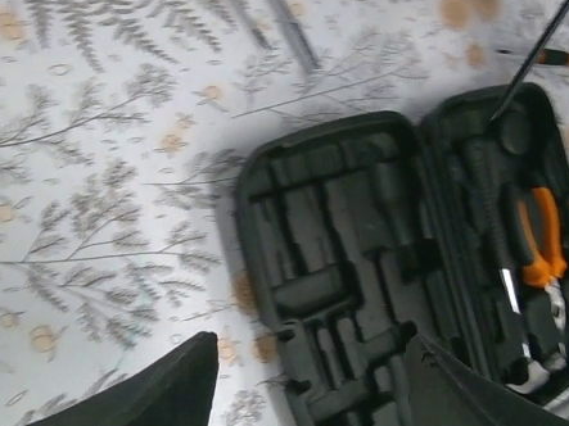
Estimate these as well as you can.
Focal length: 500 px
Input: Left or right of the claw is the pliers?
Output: right
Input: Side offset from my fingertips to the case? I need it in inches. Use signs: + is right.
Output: 1.2
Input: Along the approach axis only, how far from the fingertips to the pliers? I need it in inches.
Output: 8.5
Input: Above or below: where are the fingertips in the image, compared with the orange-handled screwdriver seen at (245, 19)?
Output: below
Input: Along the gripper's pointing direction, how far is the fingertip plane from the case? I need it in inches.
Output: 6.4
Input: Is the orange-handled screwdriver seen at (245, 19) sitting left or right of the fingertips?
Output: left
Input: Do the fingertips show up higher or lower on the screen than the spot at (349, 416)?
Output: higher
